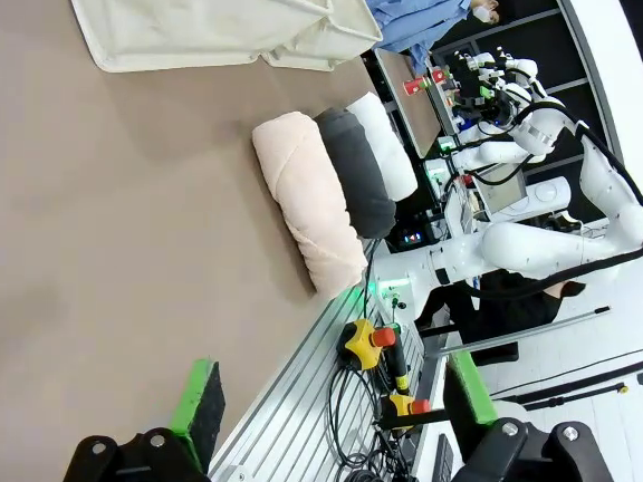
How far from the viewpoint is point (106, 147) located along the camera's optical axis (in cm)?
28.4

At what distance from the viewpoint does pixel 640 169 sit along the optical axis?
323.1 cm

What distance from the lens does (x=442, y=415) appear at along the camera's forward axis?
0.685 meters

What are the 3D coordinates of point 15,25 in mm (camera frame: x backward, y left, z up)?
(-216, 239, 171)

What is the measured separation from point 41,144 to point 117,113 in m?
0.083

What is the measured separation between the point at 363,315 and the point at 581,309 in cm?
280.4

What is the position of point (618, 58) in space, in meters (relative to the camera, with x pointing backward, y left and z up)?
(-3.026, -3.016, 1.897)

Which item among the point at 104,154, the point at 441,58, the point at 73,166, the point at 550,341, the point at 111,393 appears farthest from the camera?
the point at 441,58

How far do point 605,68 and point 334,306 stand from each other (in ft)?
13.620

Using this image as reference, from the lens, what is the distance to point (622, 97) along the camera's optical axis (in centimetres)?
313.6

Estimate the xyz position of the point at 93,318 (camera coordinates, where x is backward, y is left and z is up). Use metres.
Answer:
(-0.238, 0.153, -0.051)

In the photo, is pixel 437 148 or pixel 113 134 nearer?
pixel 113 134

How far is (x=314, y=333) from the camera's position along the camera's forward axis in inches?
28.91

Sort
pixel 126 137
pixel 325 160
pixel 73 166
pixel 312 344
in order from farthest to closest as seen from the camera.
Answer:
pixel 312 344
pixel 325 160
pixel 126 137
pixel 73 166

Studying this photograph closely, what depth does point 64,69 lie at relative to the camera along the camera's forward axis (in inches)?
10.10

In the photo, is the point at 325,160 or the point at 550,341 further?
the point at 550,341

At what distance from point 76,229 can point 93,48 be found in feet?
0.540

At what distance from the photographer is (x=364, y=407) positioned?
2.630ft

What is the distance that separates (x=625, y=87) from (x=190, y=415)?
15.172 ft

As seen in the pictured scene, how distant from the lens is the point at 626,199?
76.3cm

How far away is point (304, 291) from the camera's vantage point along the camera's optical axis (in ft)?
1.551

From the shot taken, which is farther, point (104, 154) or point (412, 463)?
point (412, 463)

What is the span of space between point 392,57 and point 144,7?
7.014 feet
